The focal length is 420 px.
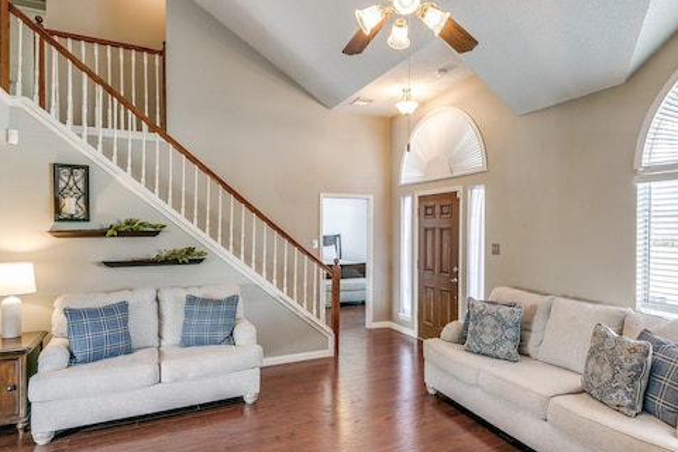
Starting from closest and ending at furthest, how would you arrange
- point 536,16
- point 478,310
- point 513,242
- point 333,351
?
point 536,16 → point 478,310 → point 513,242 → point 333,351

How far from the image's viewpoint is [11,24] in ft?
17.2

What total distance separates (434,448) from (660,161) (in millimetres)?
2817

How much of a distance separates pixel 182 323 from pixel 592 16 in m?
4.35

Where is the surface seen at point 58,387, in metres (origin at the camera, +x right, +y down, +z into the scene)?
(-2.09, 1.22, 3.33)

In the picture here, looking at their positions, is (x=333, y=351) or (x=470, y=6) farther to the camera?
(x=333, y=351)

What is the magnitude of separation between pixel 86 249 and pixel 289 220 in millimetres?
2523

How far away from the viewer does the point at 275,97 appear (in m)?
6.02

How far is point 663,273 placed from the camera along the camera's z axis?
3095 mm

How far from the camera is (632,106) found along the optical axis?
324 cm

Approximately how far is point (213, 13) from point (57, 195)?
9.94 ft

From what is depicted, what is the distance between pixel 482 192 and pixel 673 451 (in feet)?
11.2

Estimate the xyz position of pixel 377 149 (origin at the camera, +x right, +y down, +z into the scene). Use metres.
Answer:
(0.63, -1.22, 6.67)

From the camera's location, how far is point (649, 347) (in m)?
2.42

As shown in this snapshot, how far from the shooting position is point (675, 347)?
2413 mm

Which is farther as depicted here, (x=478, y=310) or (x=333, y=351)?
(x=333, y=351)

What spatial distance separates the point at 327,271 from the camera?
530 cm

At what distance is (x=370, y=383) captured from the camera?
14.1 ft

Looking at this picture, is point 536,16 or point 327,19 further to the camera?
point 327,19

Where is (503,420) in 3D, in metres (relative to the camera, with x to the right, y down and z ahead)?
(1.25, 1.47, 3.04)

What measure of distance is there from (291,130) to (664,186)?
15.0 feet

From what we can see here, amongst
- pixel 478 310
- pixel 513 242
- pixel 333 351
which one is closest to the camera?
pixel 478 310

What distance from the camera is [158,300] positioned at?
4293 mm
